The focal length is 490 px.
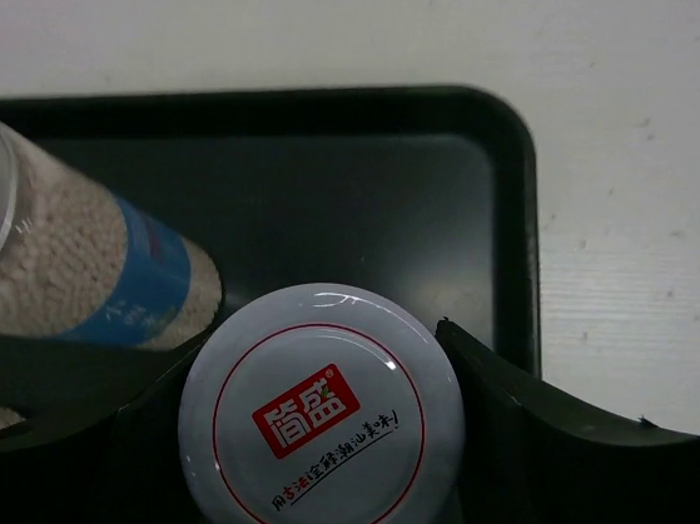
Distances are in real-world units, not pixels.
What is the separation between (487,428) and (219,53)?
0.27 meters

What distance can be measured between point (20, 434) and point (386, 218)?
7.88 inches

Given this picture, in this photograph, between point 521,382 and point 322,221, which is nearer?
point 521,382

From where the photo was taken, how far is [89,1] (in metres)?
0.31

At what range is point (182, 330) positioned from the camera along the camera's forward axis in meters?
0.23

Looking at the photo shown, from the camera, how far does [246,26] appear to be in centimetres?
29.2

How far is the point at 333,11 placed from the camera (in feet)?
0.94

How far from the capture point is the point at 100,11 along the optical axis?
30.8 cm

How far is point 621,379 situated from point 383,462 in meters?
0.17

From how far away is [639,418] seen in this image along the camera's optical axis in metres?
0.22

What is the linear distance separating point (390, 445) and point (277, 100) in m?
0.20

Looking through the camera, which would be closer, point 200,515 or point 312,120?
point 200,515

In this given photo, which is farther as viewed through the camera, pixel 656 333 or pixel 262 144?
pixel 262 144

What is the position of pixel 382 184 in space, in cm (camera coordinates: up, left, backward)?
(4.0, -1.7, -25.8)

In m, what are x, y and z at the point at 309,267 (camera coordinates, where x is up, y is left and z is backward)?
(-0.003, 0.020, -0.252)

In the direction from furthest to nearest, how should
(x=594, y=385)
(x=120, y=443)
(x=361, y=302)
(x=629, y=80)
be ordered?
1. (x=629, y=80)
2. (x=594, y=385)
3. (x=361, y=302)
4. (x=120, y=443)

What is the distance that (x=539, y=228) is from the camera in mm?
220

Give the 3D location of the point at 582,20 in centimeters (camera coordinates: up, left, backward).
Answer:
(13.1, -12.6, -26.6)

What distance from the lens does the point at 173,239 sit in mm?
216

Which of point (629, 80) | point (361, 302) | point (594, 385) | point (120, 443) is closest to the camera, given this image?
point (120, 443)

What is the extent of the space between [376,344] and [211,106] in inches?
7.96

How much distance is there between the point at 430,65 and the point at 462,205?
83mm

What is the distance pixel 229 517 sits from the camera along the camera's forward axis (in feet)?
0.31
